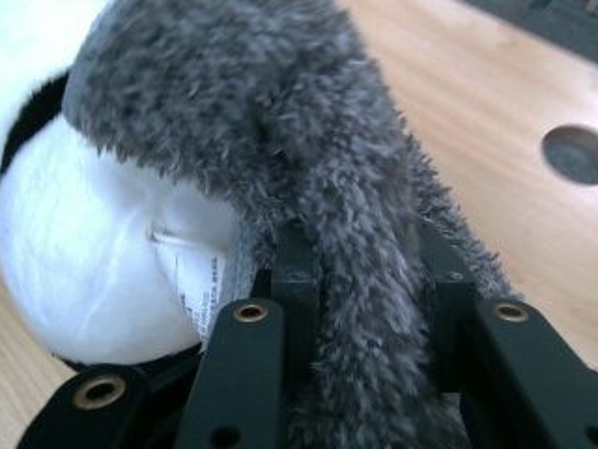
Question: Which is nearer to us in this shot, the spot at pixel (133, 188) or the spot at pixel (283, 393)?
Answer: The spot at pixel (283, 393)

Question: Roughly how far is the grey fuzzy cloth at (301, 141) from the spot at pixel (283, 393) in the actual scene in cm?
Answer: Around 5.2 centimetres

Question: What distance separates the grey fuzzy cloth at (301, 141) from the camera in cm?
Answer: Around 8.8 centimetres

Question: How far is the spot at pixel (578, 255) from me, looking through this camera in cm?
Answer: Around 22.9 centimetres

Question: camera to the spot at pixel (593, 199) distance pls
I need it in cm.
Answer: Around 24.4 centimetres

Question: which one closer to camera, the spot at pixel (206, 313) or the spot at pixel (522, 150)?
Answer: The spot at pixel (206, 313)

Question: I'd like the distance from the camera to the spot at pixel (253, 206). I need it in cm.
Answer: Around 9.5 centimetres

